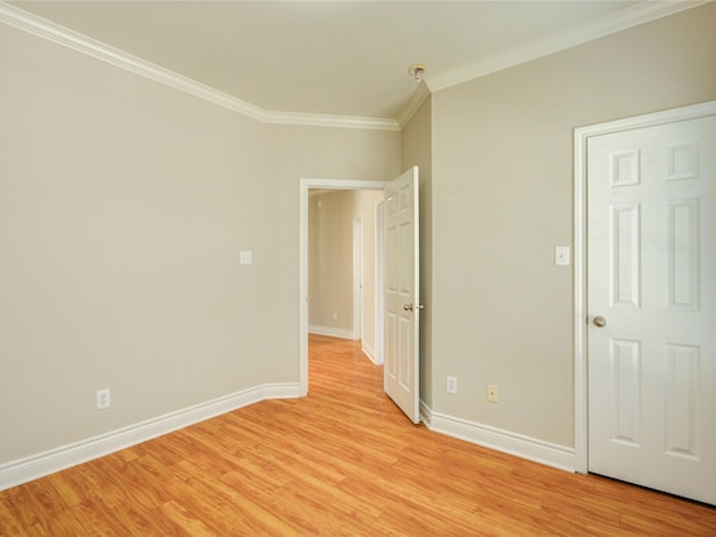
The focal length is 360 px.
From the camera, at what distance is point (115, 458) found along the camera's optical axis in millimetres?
2320

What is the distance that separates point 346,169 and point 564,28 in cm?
196

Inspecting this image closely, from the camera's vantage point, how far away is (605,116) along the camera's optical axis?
2125mm

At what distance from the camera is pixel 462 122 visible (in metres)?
2.63

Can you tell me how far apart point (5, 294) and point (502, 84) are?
10.9ft

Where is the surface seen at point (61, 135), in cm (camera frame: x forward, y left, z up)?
(220, 182, 82)

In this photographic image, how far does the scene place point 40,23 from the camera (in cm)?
209

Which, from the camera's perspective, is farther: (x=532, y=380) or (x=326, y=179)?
(x=326, y=179)

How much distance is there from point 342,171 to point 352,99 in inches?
25.9

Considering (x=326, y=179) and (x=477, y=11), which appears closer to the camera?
(x=477, y=11)

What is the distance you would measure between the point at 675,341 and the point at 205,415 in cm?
321

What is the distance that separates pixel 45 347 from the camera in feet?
7.00

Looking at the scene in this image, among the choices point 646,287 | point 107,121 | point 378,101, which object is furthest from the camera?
point 378,101

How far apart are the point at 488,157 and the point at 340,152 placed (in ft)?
4.92

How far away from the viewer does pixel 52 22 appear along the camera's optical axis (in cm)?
210

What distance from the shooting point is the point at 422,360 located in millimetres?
3030

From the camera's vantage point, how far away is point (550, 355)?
2294 mm

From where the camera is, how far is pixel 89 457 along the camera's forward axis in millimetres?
2290

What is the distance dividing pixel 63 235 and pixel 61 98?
2.76ft

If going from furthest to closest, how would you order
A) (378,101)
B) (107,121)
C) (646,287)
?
(378,101) → (107,121) → (646,287)

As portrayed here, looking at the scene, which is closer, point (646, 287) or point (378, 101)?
point (646, 287)

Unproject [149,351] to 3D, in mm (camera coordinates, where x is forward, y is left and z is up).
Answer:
(2607, 1517, -603)

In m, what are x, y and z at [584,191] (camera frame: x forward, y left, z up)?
(2.18, -1.37, 0.46)
